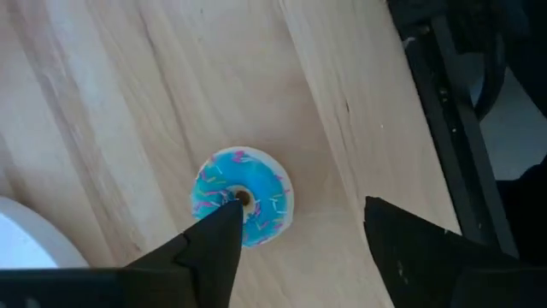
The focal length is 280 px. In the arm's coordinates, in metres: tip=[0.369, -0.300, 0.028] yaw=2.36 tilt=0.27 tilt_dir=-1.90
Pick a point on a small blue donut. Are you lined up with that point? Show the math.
Small blue donut: at (240, 169)
Spot straight below the gripper: (303, 190)
Offset right in the image ≈ -0.026 m
Offset up in the image ≈ 0.012 m
Image right, in the arm's axes = (cos(yaw), sin(yaw)) = (cos(2.36), sin(2.36)) = (-0.710, 0.704)
Image up, in the arm's axes = (-sin(yaw), cos(yaw)) = (-0.704, -0.710)
Move = offset right · image right + offset up · image up = -0.026 · (-0.710, 0.704) + 0.012 · (-0.704, -0.710) = (0.010, -0.027) m
Target = tip + move = (0.369, -0.300) + (0.010, -0.027) = (0.379, -0.327) m
Length of the move = √(0.010² + (-0.027)²) = 0.029 m
Lined up (within 0.02 m)? 0.029 ≥ 0.02, so no
